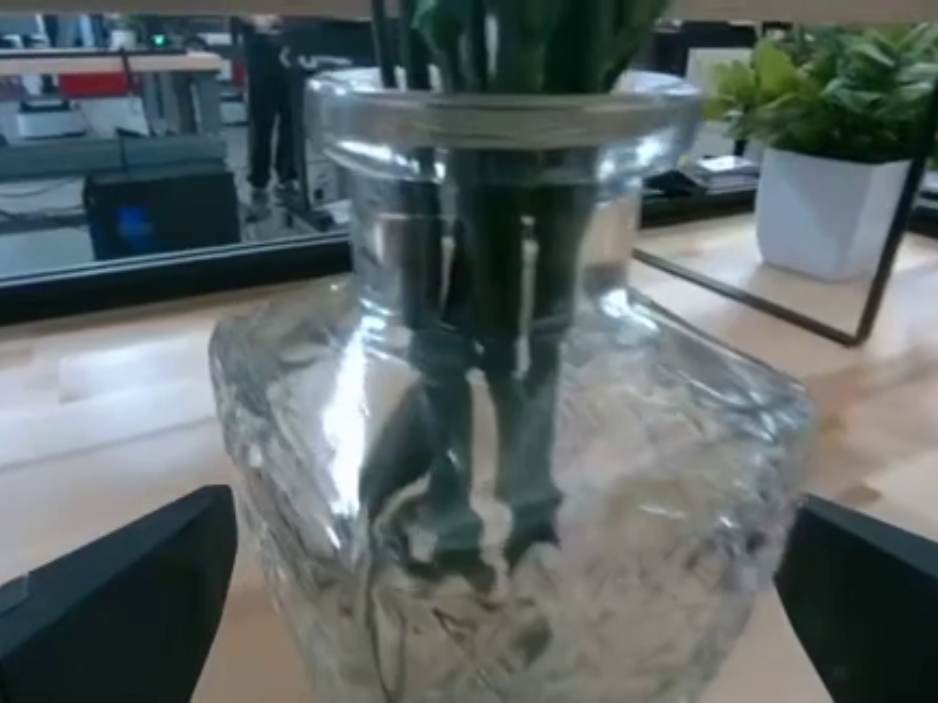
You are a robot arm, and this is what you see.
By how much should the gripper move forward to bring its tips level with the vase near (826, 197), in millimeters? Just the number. 304
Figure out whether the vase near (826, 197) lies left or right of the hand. right
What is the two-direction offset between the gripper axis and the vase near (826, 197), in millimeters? 203 right, 27 up
